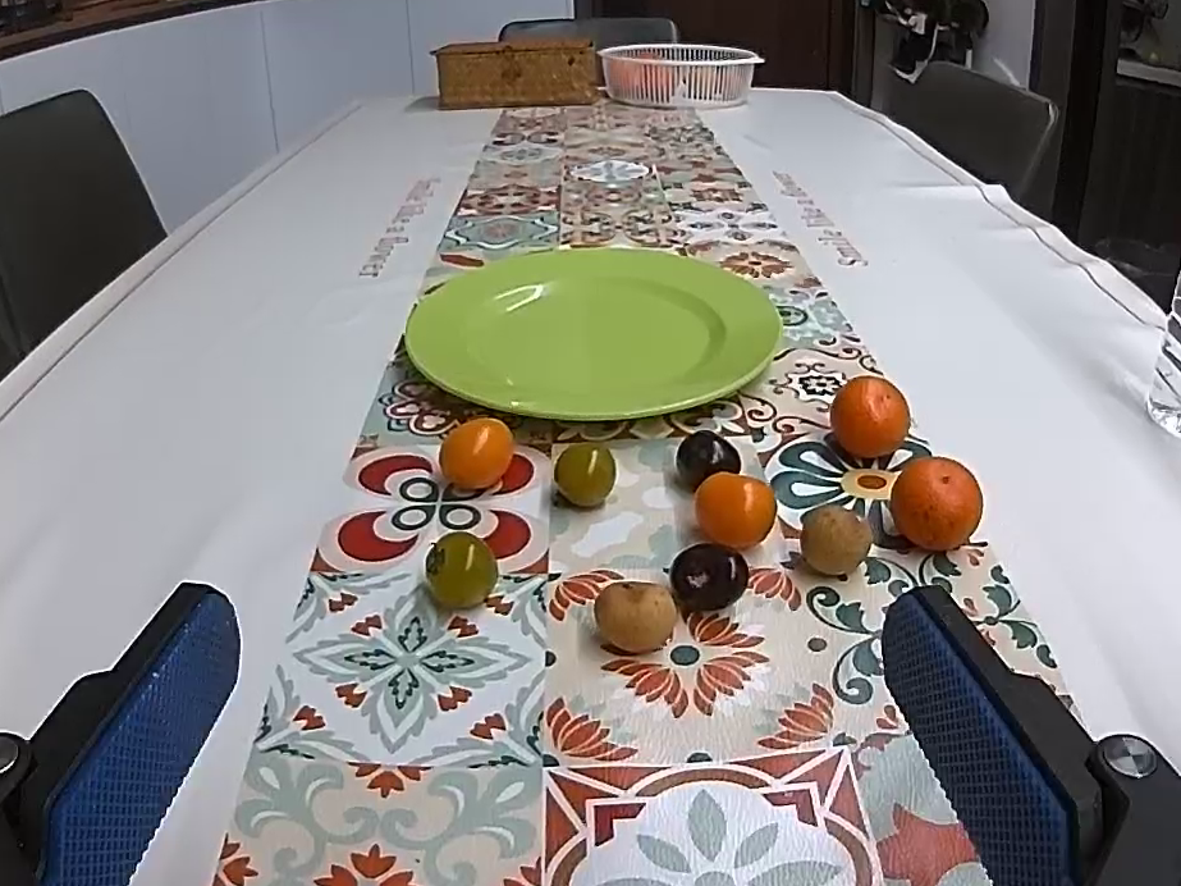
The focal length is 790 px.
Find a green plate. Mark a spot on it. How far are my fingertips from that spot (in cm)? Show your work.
Where the fingertips would meet: pixel (559, 572), depth ~ 13.1 cm
Green plate: pixel (566, 332), depth ~ 47.7 cm
Ahead = object depth - fingertip depth = 47.7 - 13.1 = 34.6 cm
Right of the fingertips ~ 0.4 cm
Down from the fingertips ~ -5.6 cm
Total distance = sqrt(ahead**2 + right**2 + down**2) = sqrt(34.6**2 + 0.4**2 + (-5.6)**2) = 35.1 cm
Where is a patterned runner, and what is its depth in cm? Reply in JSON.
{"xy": [474, 805], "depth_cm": 21.3}
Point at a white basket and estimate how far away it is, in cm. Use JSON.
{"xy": [665, 77], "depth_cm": 112.2}
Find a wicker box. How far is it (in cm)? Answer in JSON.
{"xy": [480, 72], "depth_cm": 117.4}
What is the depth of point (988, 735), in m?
0.07
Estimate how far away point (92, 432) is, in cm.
40.4
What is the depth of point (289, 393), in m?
0.43
